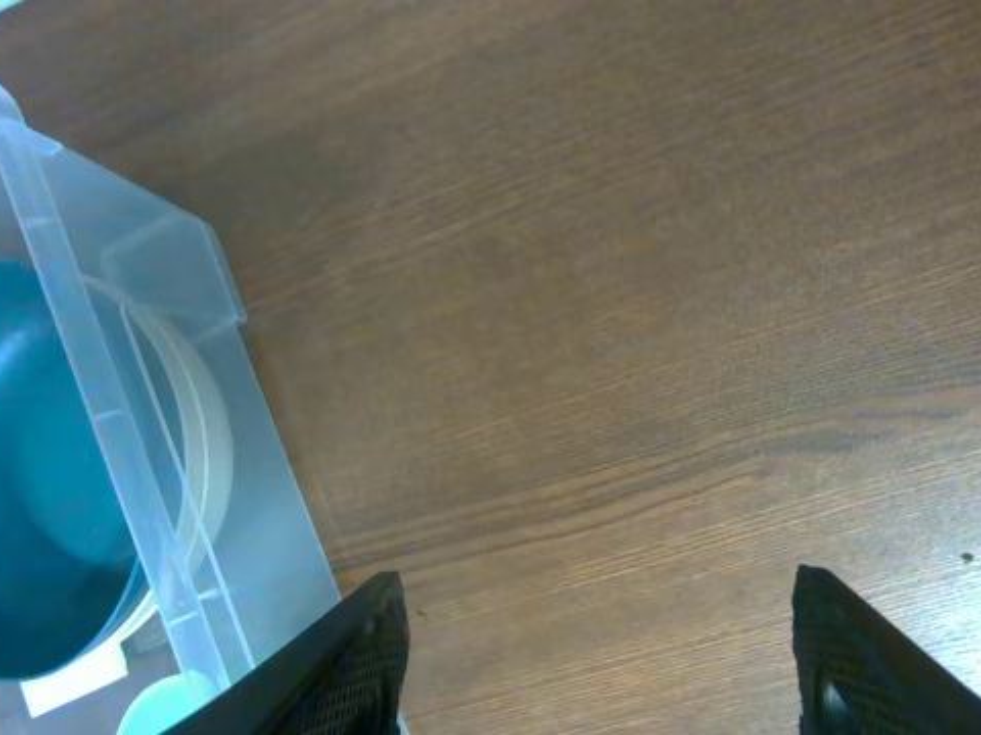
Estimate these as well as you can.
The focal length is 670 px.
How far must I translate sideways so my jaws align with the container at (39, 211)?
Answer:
214 mm left
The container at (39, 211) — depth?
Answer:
256 mm
